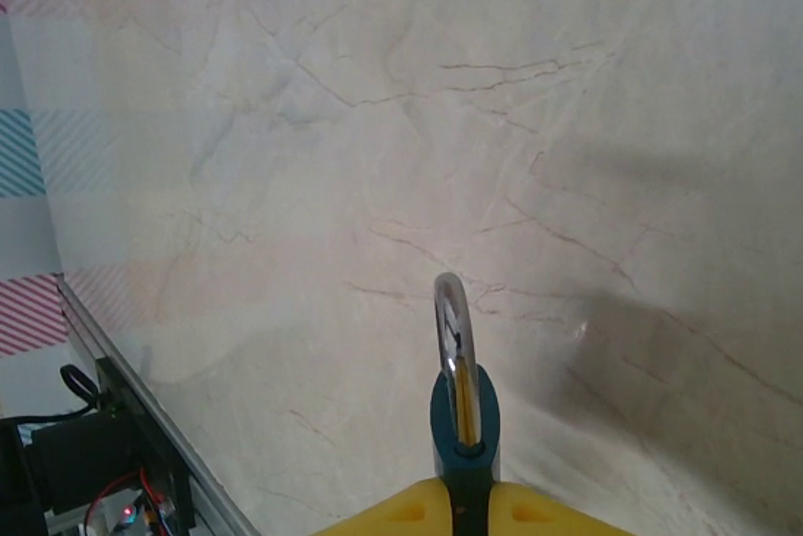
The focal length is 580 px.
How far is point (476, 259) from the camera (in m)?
0.125
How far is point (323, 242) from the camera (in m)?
0.173
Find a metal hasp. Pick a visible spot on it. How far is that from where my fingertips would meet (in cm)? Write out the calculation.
Where the fingertips would meet: at (470, 514), depth ≈ 9.3 cm
Metal hasp: at (462, 406), depth ≈ 8.8 cm
Ahead = object depth - fingertip depth = 8.8 - 9.3 = -0.5 cm
Right of the fingertips ≈ -0.1 cm
Down from the fingertips ≈ -1.9 cm
Total distance = sqrt(ahead^2 + right^2 + down^2) = sqrt((-0.5)^2 + (-0.1)^2 + (-1.9)^2) = 2.0 cm
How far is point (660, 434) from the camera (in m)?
0.101
